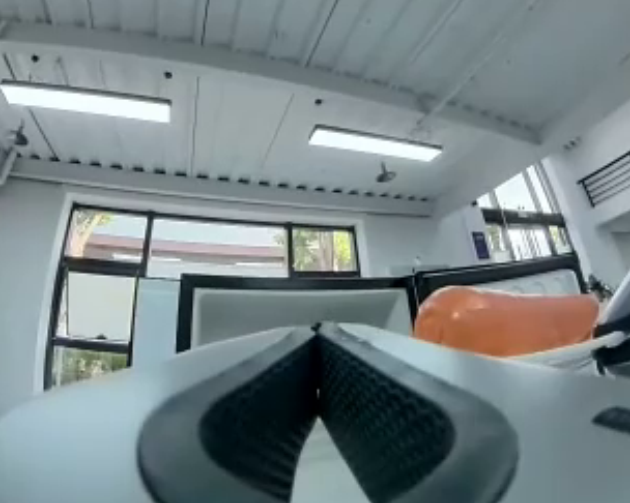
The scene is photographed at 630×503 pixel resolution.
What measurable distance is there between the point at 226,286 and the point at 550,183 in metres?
8.63

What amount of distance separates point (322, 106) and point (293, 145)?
633 millimetres

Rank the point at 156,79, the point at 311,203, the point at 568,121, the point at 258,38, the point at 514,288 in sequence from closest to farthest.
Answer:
the point at 514,288 < the point at 258,38 < the point at 156,79 < the point at 568,121 < the point at 311,203

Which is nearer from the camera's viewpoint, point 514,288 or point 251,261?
point 514,288

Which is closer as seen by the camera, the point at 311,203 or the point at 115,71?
the point at 115,71

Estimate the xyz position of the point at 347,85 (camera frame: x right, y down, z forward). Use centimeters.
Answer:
(23.2, -115.2, 197.2)

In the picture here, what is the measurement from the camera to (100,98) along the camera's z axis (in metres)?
1.53

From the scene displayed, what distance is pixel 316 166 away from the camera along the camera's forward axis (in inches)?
130.06

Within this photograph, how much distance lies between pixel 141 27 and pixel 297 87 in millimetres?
1078

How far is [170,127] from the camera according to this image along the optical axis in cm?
241.8

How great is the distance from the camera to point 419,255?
4.35 meters

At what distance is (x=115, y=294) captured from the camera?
10.403ft

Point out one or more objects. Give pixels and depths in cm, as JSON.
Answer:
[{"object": "carrot", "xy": [504, 317], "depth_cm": 13.5}]

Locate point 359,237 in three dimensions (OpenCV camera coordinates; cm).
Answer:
(58.6, -18.2, 412.4)

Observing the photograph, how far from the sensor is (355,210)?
4.05 meters

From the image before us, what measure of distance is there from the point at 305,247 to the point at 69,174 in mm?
2890

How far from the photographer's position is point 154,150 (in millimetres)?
2729

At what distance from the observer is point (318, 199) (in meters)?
3.86
